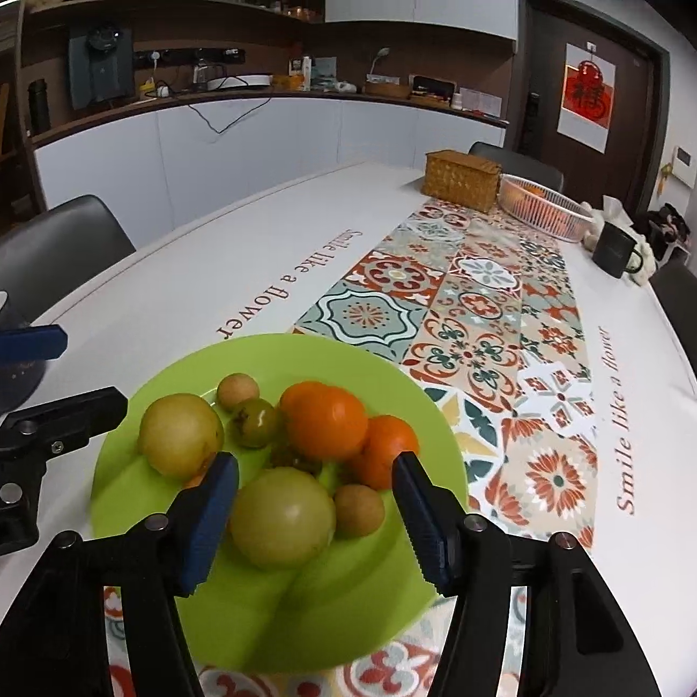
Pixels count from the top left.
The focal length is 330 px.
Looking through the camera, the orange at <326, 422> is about 0.15 m away.
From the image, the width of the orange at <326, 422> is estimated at 0.04 m.
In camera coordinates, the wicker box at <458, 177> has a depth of 0.56 m.
